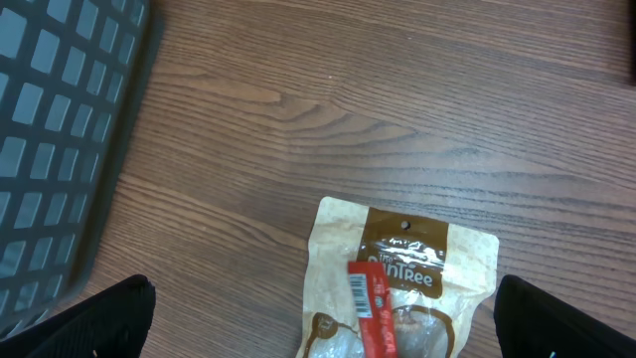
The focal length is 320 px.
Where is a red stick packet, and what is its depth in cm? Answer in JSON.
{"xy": [368, 276], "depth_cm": 27.4}
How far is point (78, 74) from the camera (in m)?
0.247
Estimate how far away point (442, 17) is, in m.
0.296
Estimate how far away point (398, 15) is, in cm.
30.3
